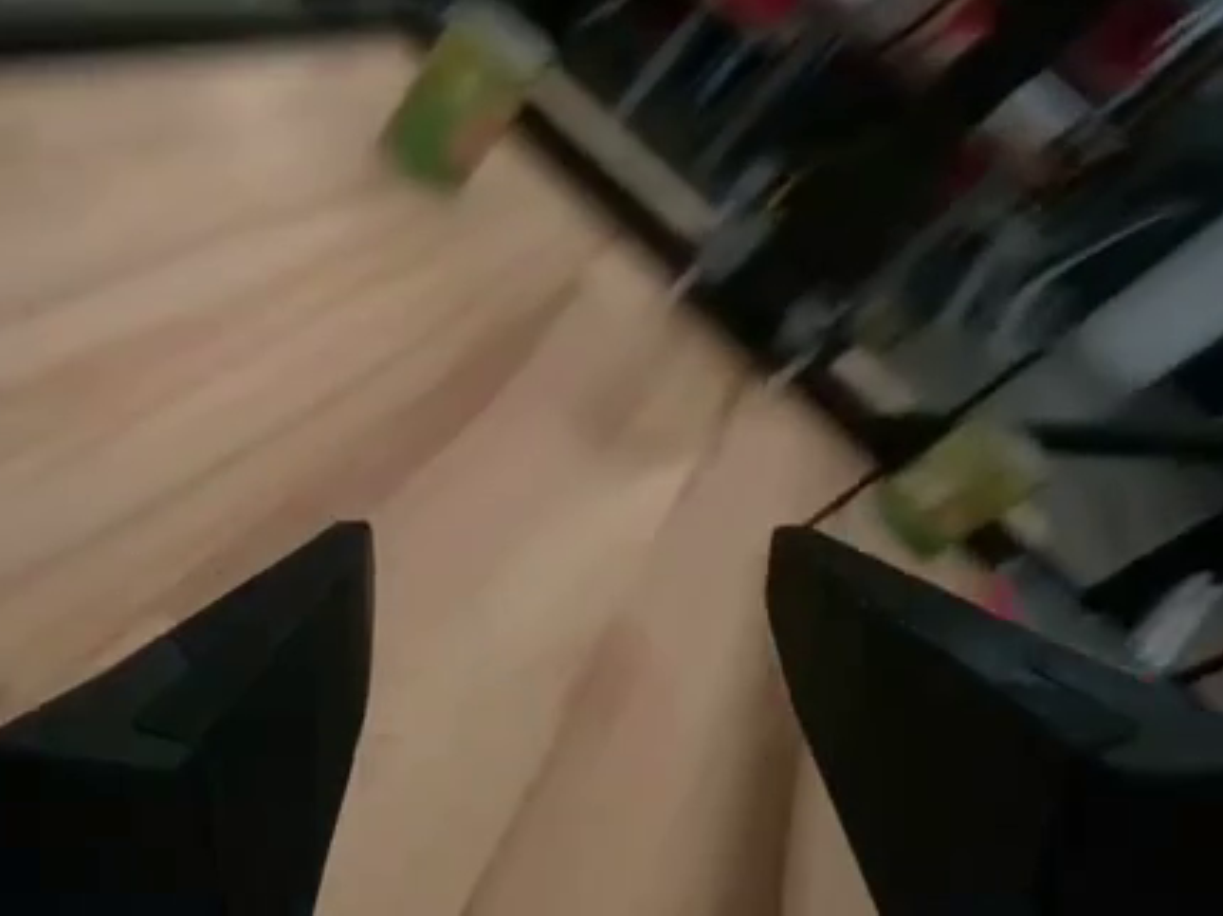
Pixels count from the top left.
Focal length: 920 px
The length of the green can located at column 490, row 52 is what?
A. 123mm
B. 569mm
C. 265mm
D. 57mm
A
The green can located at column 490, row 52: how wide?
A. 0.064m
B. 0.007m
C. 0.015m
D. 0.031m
A
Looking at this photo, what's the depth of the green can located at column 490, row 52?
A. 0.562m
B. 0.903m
A
